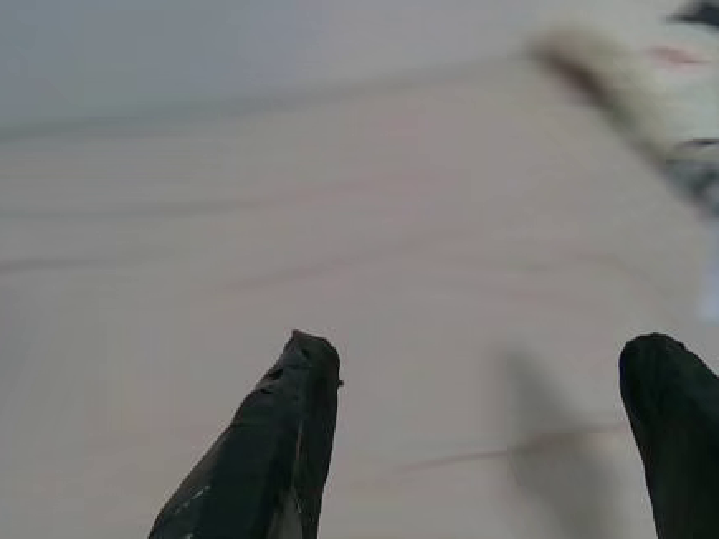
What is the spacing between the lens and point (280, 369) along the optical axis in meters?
0.090

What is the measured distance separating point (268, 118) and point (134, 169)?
168 millimetres

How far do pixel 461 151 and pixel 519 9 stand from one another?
0.798 feet

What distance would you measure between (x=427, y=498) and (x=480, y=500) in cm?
3.5

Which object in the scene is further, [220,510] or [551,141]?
[551,141]

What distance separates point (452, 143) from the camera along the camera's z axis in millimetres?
803

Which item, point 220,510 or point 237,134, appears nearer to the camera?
point 220,510

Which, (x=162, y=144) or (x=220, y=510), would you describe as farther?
(x=162, y=144)

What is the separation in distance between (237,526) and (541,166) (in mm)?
753

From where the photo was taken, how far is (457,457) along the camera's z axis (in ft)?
1.503

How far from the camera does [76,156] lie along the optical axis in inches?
31.90

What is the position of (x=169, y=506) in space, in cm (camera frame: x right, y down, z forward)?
(-2.0, 2.5, 7.1)

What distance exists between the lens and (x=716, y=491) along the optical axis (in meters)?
0.070

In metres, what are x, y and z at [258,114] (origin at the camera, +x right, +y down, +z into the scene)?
(-0.122, -0.189, 0.844)

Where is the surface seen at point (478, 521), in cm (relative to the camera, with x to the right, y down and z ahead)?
(7.7, 16.2, 42.2)

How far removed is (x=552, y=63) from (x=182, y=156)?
1.658ft

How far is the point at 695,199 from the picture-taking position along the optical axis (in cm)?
70.4

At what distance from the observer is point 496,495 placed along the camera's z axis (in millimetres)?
436

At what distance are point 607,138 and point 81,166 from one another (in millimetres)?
619

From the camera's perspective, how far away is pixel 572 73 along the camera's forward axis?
2.906 ft

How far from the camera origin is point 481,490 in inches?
17.29
